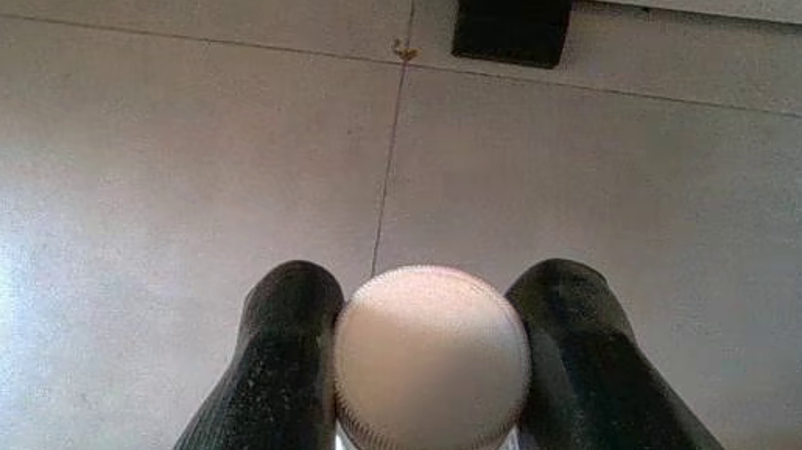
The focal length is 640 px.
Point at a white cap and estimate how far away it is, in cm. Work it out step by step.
Position in the image: (432, 358)
Opposite edges: (335, 372), (528, 372)
Apparent size = 528 - 335 = 193 px
Actual size ≈ 2.6 cm
Distance from the camera = focal length · actual size / apparent size = 640 · 2.6 / 193 = 8.6 cm
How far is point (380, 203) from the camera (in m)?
0.687
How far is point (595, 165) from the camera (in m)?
0.679
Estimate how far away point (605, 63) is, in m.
0.680
